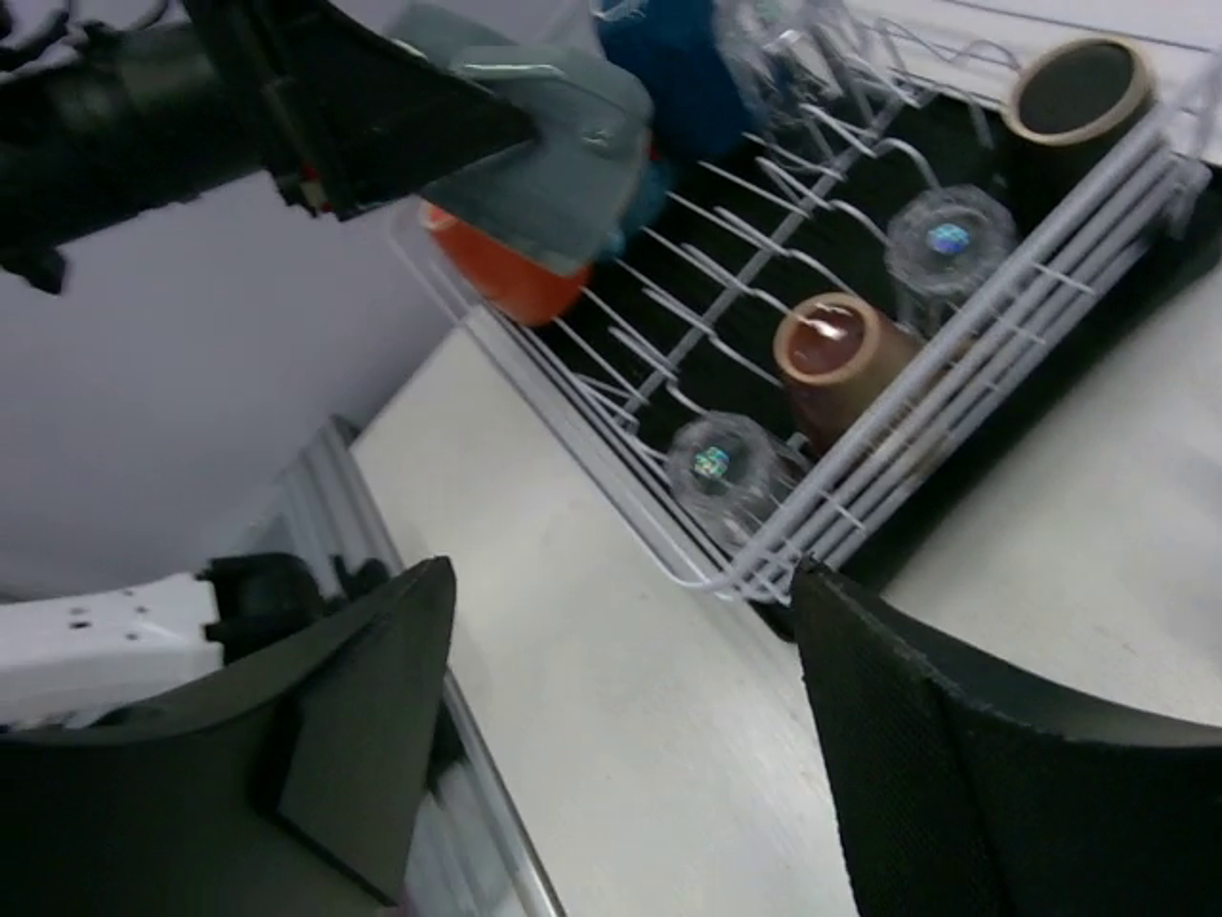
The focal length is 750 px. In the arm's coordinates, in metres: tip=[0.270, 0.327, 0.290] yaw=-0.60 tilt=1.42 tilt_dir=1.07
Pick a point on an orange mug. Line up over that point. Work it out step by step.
Orange mug: at (531, 295)
Going straight down, the gripper lands at: (937, 750)
Offset right in the image: about -0.191 m
Offset up in the image: about 0.304 m
Image right, in the arm's axes = (cos(yaw), sin(yaw)) = (cos(-0.60), sin(-0.60)) = (0.825, -0.565)
Image up, in the arm's axes = (-sin(yaw), cos(yaw)) = (0.565, 0.825)
Move = offset right * image right + offset up * image up = -0.191 * (0.825, -0.565) + 0.304 * (0.565, 0.825) = (0.014, 0.359) m
Goal = tip + move = (0.270, 0.327) + (0.014, 0.359) = (0.284, 0.686) m
Length of the move = sqrt(0.014^2 + 0.359^2) = 0.359 m
Lined up before the move (within 0.02 m)? 0.359 >= 0.02, so no
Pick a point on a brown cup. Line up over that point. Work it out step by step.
Brown cup: at (837, 352)
Going straight down, the gripper lands at: (937, 750)
Offset right in the image: about 0.020 m, after correcting for the viewing angle (in raw pixels, the point is left of the landing spot)
Offset up in the image: about 0.126 m
Image right, in the arm's axes = (cos(yaw), sin(yaw)) = (cos(-0.60), sin(-0.60)) = (0.825, -0.565)
Image up, in the arm's axes = (-sin(yaw), cos(yaw)) = (0.565, 0.825)
Move = offset right * image right + offset up * image up = 0.020 * (0.825, -0.565) + 0.126 * (0.565, 0.825) = (0.088, 0.093) m
Goal = tip + move = (0.270, 0.327) + (0.088, 0.093) = (0.358, 0.420) m
Length of the move = sqrt(0.088^2 + 0.093^2) = 0.128 m
Lined up before the move (within 0.02 m)? 0.128 >= 0.02, so no
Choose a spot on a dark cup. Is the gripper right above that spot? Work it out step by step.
Dark cup: at (1079, 96)
Going straight down, the gripper lands at: (937, 750)
Offset right in the image: about 0.127 m
Offset up in the image: about 0.207 m
Image right, in the arm's axes = (cos(yaw), sin(yaw)) = (cos(-0.60), sin(-0.60)) = (0.825, -0.565)
Image up, in the arm's axes = (-sin(yaw), cos(yaw)) = (0.565, 0.825)
Move = offset right * image right + offset up * image up = 0.127 * (0.825, -0.565) + 0.207 * (0.565, 0.825) = (0.222, 0.099) m
Goal = tip + move = (0.270, 0.327) + (0.222, 0.099) = (0.492, 0.426) m
Length of the move = sqrt(0.222^2 + 0.099^2) = 0.243 m
Lined up (within 0.02 m)? 0.243 >= 0.02, so no
